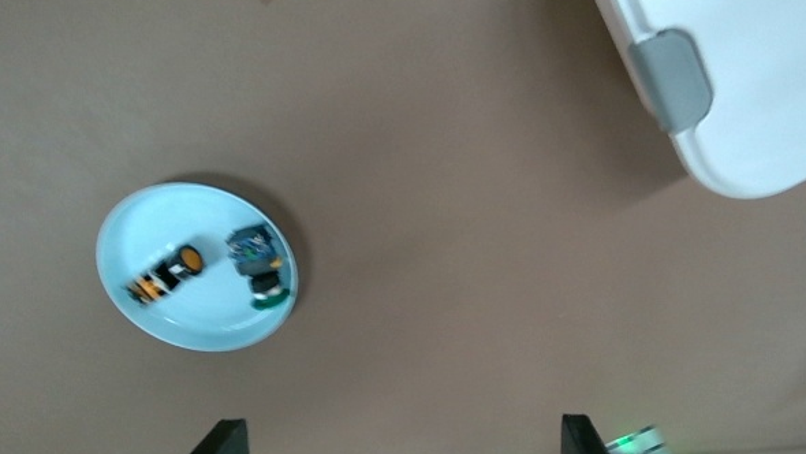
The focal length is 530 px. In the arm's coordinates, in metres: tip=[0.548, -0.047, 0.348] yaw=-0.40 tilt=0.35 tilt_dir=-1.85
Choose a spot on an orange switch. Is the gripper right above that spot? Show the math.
Orange switch: pixel (167, 279)
Going straight down, the gripper lands at: (410, 129)
Offset right in the image: about -0.234 m
Offset up in the image: about -0.124 m
Image right, in the arm's axes = (cos(yaw), sin(yaw)) = (cos(-0.40), sin(-0.40)) = (0.921, -0.389)
Image up, in the arm's axes = (-sin(yaw), cos(yaw)) = (0.389, 0.921)
Move = offset right * image right + offset up * image up = -0.234 * (0.921, -0.389) + (-0.124) * (0.389, 0.921) = (-0.264, -0.023) m
Goal = tip + move = (0.548, -0.047) + (-0.264, -0.023) = (0.284, -0.070) m
Distance to move = sqrt((-0.264)^2 + (-0.023)^2) = 0.265 m
Lined up (within 0.02 m)? 0.265 >= 0.02, so no
